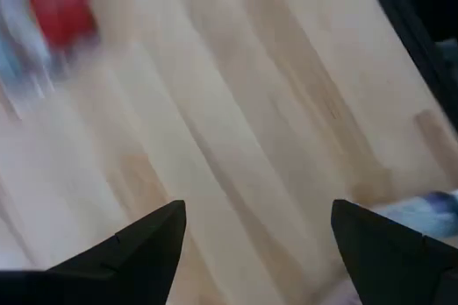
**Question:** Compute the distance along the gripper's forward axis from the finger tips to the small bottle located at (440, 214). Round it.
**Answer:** 0.07m.

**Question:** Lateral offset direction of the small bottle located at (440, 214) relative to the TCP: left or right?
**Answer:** Right.

